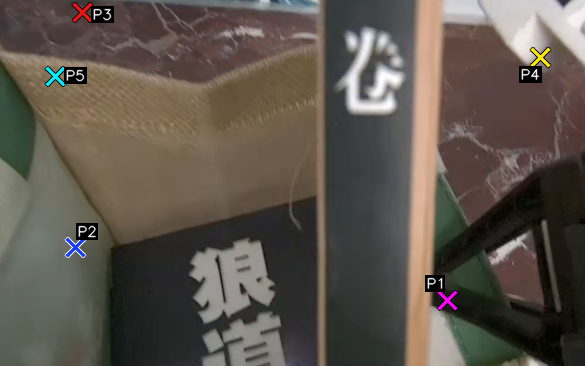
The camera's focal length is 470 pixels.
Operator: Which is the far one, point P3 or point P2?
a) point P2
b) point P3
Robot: b
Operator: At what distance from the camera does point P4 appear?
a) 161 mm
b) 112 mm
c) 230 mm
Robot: a
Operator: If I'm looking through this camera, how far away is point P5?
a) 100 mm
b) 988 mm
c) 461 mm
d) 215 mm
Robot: d
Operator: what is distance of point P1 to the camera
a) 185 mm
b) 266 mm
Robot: a
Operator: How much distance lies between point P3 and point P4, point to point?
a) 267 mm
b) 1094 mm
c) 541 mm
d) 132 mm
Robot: c
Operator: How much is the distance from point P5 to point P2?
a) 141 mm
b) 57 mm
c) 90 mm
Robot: c
